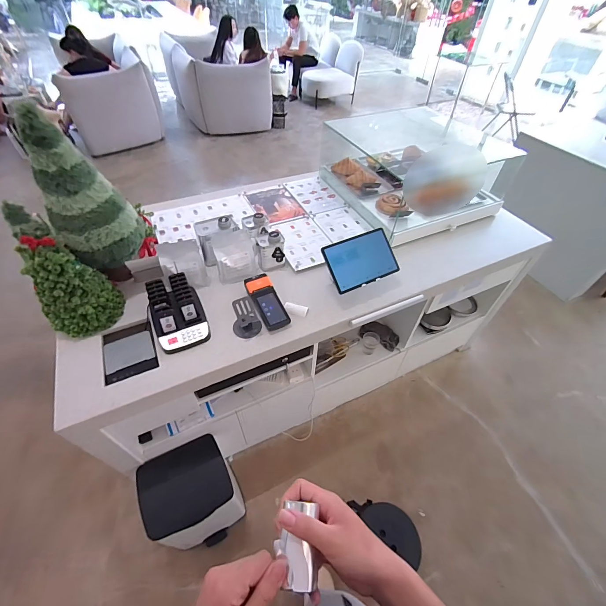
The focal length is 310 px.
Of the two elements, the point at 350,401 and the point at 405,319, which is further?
the point at 350,401

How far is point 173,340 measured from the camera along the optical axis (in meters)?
0.890

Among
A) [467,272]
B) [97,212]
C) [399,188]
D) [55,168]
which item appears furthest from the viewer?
[399,188]

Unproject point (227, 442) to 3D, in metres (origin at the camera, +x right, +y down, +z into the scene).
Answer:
(-0.326, 0.600, 1.338)

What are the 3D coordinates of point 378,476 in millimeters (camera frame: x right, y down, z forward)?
(320, 730, 1314)

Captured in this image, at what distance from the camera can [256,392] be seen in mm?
1151

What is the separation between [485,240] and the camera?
1270mm

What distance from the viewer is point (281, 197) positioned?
136.7cm

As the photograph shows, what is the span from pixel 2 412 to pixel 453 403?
2.048 metres

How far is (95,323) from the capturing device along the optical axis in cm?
90.1

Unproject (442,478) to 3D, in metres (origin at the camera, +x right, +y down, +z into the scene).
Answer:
(0.591, 0.743, 1.317)

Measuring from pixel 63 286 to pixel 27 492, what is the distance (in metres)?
1.028

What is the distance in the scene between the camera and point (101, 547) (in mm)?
1135

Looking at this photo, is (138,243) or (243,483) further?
(243,483)

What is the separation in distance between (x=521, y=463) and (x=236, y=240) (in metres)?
1.459

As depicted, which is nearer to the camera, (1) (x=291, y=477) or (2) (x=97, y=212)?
(2) (x=97, y=212)

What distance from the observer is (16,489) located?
1.243 meters

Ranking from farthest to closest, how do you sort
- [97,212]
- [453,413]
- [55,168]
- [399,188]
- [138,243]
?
[453,413]
[399,188]
[138,243]
[97,212]
[55,168]

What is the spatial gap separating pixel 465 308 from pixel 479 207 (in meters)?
0.462

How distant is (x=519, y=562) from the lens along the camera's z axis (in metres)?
1.087

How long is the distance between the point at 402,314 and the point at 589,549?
1060mm

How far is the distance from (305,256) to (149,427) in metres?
0.777

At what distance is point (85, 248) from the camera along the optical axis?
2.801 ft
